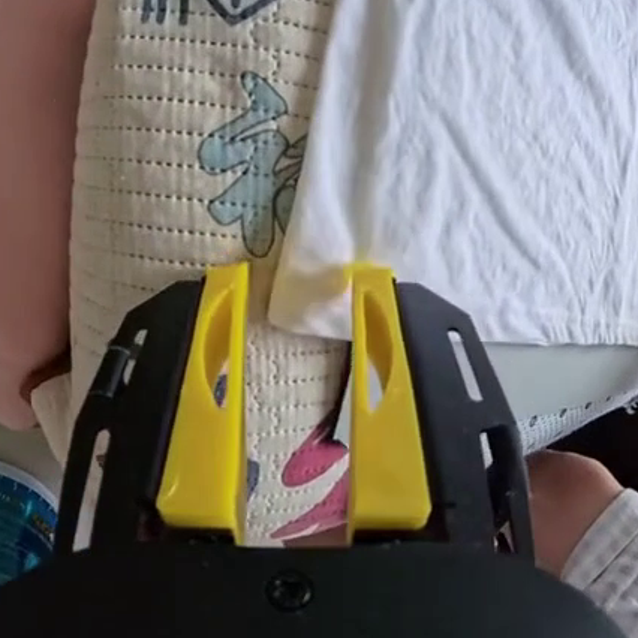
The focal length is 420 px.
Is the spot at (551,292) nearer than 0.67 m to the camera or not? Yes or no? yes
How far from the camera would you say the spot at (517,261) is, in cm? ~28.3 cm
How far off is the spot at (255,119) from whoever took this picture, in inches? ~7.7 in
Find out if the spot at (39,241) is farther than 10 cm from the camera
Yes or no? yes
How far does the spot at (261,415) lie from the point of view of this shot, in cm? ~24.5 cm
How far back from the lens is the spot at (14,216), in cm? ~26.7 cm
